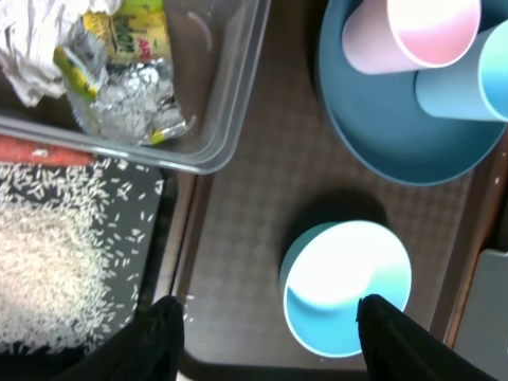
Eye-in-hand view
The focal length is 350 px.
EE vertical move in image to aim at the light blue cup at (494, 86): up
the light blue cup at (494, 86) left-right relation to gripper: right
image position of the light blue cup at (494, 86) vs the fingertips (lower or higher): higher
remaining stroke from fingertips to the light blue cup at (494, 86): 233 millimetres
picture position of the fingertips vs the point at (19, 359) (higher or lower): higher
